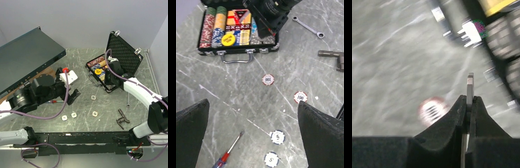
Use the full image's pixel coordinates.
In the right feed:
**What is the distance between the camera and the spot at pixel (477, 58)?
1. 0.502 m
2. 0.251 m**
2.

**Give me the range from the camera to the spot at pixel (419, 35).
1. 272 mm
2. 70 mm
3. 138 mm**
1.

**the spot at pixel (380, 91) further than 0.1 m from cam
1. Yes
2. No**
1.

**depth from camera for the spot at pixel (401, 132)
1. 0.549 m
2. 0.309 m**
2.

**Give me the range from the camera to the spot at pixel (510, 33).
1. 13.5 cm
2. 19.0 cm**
2.

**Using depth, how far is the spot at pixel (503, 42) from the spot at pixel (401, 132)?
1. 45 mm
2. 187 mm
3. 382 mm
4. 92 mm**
2.

